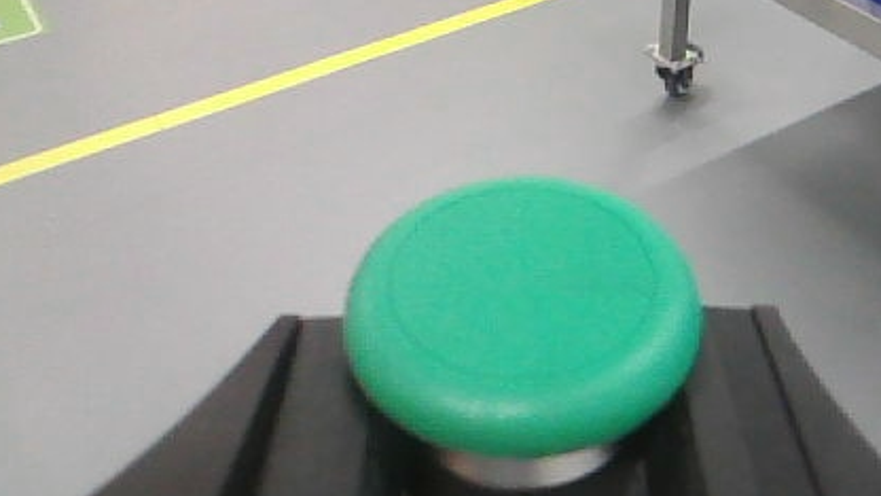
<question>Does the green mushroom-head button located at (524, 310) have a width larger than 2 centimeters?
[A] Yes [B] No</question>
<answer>A</answer>
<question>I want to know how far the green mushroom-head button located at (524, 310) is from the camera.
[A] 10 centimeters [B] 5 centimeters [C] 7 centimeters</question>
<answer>A</answer>
